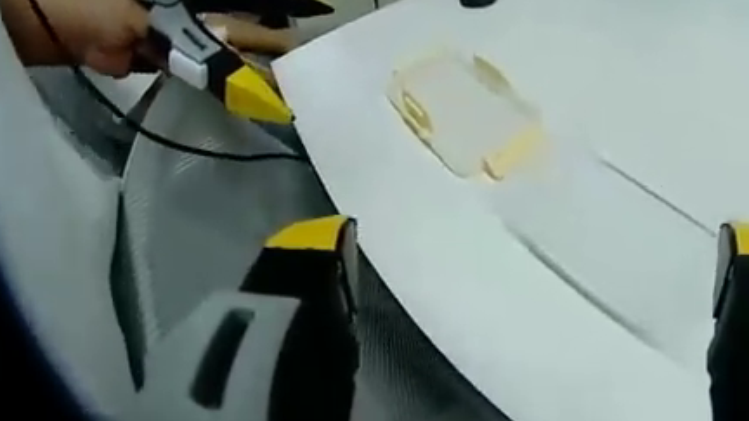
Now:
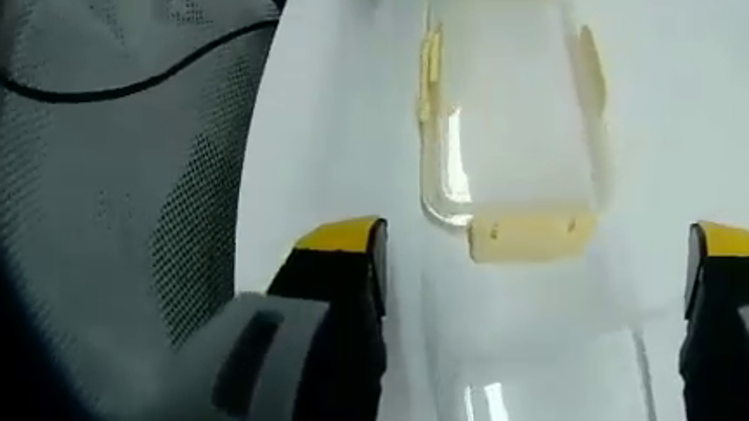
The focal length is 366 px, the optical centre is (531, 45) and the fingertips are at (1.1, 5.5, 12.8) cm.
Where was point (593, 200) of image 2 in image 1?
[533, 124]
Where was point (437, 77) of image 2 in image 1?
[422, 112]
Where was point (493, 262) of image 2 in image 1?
[504, 175]
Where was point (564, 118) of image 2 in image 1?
[493, 101]
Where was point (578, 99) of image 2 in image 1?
[494, 90]
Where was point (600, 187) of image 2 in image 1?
[533, 118]
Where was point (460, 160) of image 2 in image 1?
[456, 144]
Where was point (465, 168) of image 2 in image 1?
[461, 146]
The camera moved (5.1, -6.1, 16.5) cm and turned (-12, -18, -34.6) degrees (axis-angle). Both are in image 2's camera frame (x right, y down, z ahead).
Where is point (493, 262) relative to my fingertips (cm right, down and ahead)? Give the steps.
Match in image 1: (504, 175)
Lens distortion: too large to triangulate
Depth ≈ 16.0 cm
Right of the camera ≈ -1.9 cm
Down from the camera ≈ 10.9 cm
From the fingertips = (right, down, depth) - fingertips = (-1.9, 10.9, 16.0) - (1.1, 5.5, 12.8) = (-3.0, 5.4, 3.2) cm
Between the fingers? no
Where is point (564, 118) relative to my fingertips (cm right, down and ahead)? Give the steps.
Match in image 1: (493, 101)
Lens distortion: small
With the camera's turn undone = (493, 101) rotated by (12, 18, 34.6) degrees = (600, 31)
Parallax in y = 31 - 118 = -87 px
Pixels from centre = 31 - 45 = -14 px
Depth = (focal length × move down - pixels from centre × move ahead) / parallax = (366 × (-6.1) - (-14) × 16.5) / (-87) = (-2232.6 - (-231)) / (-87) = -2001.6 / (-87) = 23.0 cm
Right of the camera = (x - centre x) × depth / focal length = (564 - 531) × 23.0 / 366 = 2.1 cm
Down from the camera = (y - centre y) × depth / focal length = (118 - 45) × 23.0 / 366 = 4.6 cm
From the fingertips = (right, down, depth) - fingertips = (2.1, 4.6, 23.0) - (1.1, 5.5, 12.8) = (1.0, -0.9, 10.2) cm
Between the fingers? no
